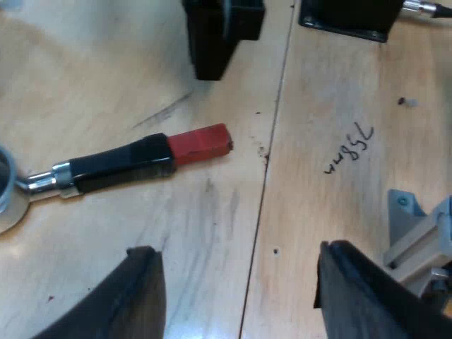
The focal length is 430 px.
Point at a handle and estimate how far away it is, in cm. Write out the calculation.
Pixel: (146, 158)
Endpoints: (73, 178), (172, 152)
Size in the image = √((172 − 73)² + (178 − 152)²) = 102 px
Real size ≈ 7.1 cm
Depth = focal length × real size / size in the image = 430 × 7.1 / 102 = 29.9 cm
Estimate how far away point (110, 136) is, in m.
0.35
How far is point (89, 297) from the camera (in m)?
0.09
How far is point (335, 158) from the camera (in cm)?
36.4
